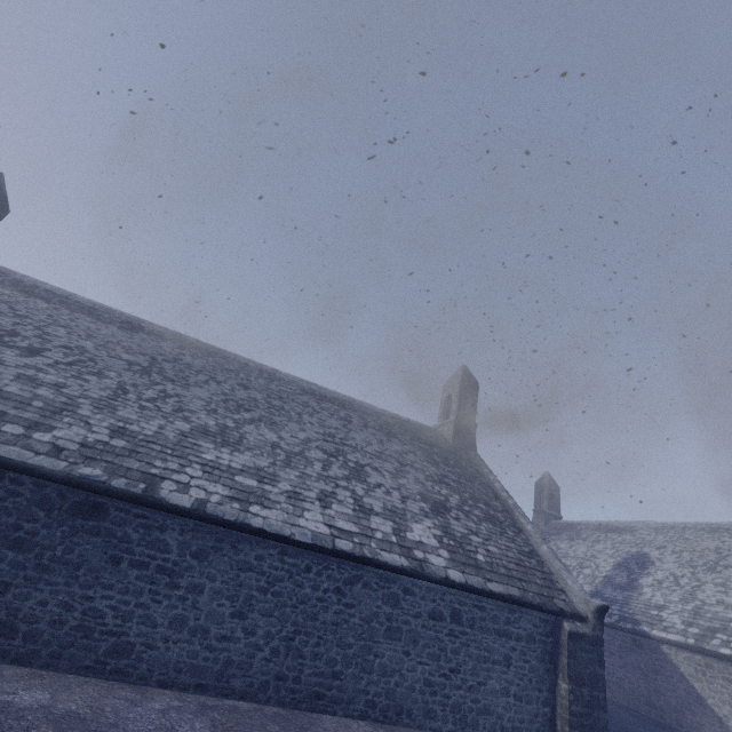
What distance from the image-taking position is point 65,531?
680 centimetres

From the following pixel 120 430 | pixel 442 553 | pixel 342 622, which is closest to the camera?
pixel 342 622

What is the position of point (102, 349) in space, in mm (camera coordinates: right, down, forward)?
(-8413, -529, 11680)

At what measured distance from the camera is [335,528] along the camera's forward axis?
8797 millimetres

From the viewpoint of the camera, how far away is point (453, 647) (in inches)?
337

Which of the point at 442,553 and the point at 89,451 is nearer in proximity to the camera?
the point at 89,451

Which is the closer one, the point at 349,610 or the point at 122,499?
the point at 122,499

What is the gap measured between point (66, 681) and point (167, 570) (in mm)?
1920

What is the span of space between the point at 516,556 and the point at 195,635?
8849 mm

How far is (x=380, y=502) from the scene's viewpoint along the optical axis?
10531 mm

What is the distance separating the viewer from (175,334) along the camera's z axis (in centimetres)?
1504

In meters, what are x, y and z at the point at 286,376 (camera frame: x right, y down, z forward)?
(-3.49, 0.48, 16.08)

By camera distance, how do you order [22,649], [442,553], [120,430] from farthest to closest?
[442,553], [120,430], [22,649]

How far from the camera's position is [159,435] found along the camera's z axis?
9070mm

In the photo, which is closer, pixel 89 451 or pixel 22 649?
pixel 22 649

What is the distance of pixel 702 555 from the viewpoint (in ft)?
61.2

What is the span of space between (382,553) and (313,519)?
182cm

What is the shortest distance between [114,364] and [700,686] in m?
23.8

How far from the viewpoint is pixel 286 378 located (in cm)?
1602

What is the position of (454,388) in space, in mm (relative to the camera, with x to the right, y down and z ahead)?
(4571, 1150, 18875)

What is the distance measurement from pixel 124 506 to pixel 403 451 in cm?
933

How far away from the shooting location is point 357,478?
1112 centimetres

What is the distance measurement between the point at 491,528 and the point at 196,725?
359 inches
